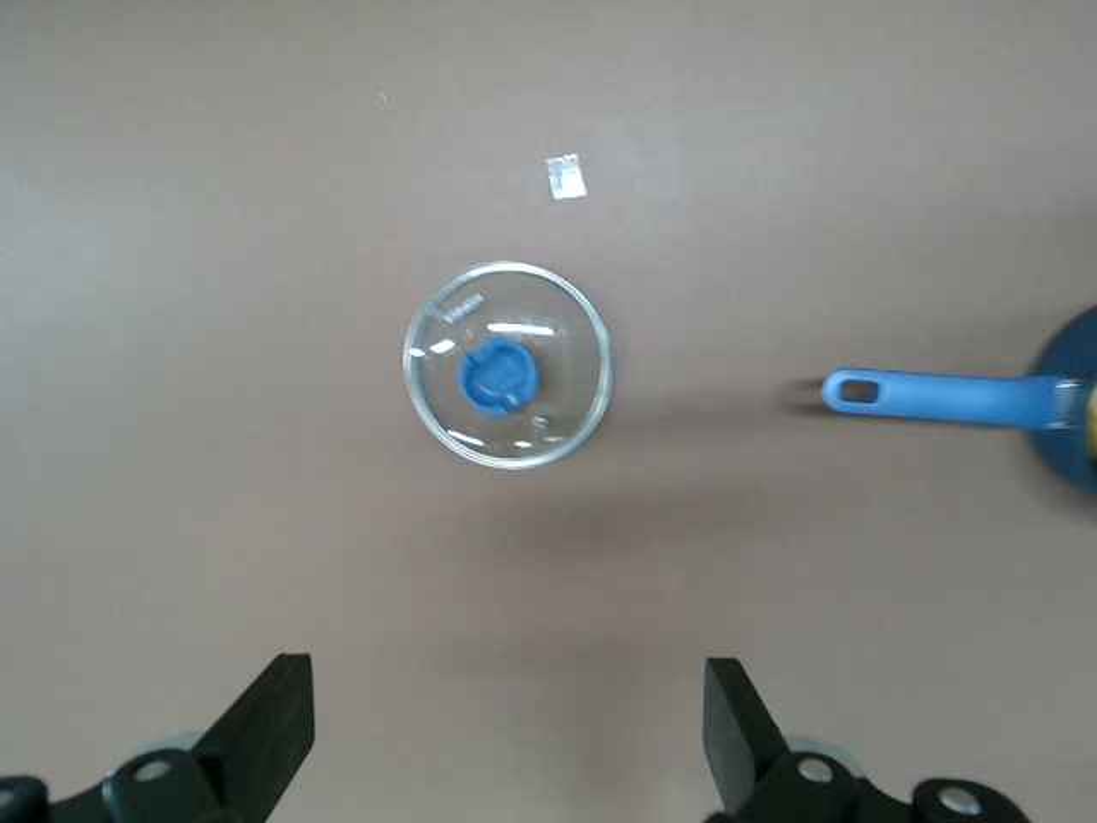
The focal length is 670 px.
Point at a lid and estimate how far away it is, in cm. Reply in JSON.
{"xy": [508, 366], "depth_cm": 50.7}
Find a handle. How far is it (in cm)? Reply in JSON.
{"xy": [943, 396], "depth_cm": 43.2}
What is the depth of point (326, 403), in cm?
57.9
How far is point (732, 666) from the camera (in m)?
0.144
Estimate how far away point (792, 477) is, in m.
0.546
